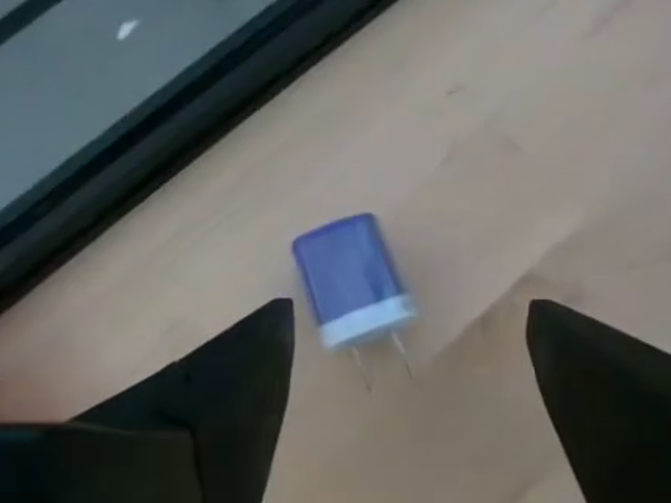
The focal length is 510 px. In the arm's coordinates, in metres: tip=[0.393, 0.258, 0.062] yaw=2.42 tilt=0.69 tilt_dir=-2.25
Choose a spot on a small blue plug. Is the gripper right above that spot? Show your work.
Small blue plug: pixel (355, 282)
Where the gripper would land: (402, 347)
Gap right in the image: about -0.014 m
Gap up in the image: about 0.014 m
Image right, in the arm's axes = (cos(yaw), sin(yaw)) = (cos(2.42), sin(2.42)) = (-0.751, 0.661)
Image up, in the arm's axes = (-sin(yaw), cos(yaw)) = (-0.661, -0.751)
Move = gap right * image right + gap up * image up = -0.014 * (-0.751, 0.661) + 0.014 * (-0.661, -0.751) = (0.001, -0.020) m
New position = tip + move = (0.393, 0.258) + (0.001, -0.020) = (0.394, 0.238) m
Distance to move = sqrt(0.001^2 + (-0.020)^2) = 0.02002 m
Lined up (within 0.02 m)? 0.02002 >= 0.02, so no
